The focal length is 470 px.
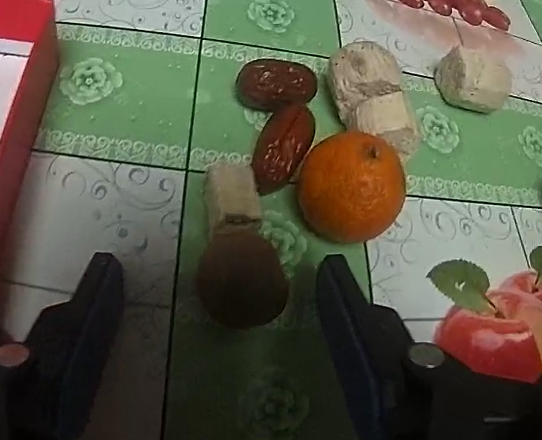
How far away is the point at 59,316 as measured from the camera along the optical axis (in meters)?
0.089

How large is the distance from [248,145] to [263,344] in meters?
0.066

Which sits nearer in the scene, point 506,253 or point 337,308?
point 337,308

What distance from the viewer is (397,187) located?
131 mm

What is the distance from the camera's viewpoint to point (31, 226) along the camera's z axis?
0.127 metres

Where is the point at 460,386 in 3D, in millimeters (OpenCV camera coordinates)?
(34, 30, 76)

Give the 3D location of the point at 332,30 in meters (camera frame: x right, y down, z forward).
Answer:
(0.028, -0.080, 0.191)

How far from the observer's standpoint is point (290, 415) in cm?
12.2

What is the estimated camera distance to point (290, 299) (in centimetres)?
13.6

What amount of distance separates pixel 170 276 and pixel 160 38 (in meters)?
0.095

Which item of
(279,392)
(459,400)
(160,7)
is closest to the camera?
(459,400)

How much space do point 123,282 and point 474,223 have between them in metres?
0.122

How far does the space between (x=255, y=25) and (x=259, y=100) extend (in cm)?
4.7

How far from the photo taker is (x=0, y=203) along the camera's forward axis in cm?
11.1

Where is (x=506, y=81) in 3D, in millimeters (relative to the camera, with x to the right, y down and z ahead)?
(100, -54, 176)

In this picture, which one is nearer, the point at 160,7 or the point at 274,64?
the point at 274,64

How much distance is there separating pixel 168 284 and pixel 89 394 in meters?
0.049

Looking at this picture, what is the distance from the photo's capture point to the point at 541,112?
8.01 inches

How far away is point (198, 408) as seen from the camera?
0.118 m

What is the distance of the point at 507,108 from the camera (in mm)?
197

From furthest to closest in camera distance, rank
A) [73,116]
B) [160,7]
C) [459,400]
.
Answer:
1. [160,7]
2. [73,116]
3. [459,400]

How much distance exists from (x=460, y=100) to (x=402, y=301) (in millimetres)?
90

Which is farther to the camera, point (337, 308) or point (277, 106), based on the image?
point (277, 106)
